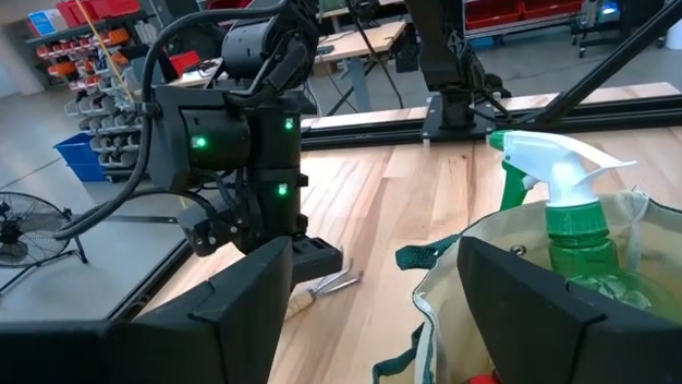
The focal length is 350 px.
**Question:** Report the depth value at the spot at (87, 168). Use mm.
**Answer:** The depth is 3091 millimeters.

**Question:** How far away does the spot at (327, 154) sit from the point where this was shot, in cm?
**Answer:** That's 69.6 centimeters.

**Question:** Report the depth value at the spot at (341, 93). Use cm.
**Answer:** The depth is 340.0 centimeters.

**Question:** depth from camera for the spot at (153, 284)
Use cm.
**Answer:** 46.8 centimeters, roughly.

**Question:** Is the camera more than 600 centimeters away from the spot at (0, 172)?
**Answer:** Nope.

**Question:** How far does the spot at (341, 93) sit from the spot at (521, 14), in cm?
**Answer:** It comes to 207.2 centimeters.

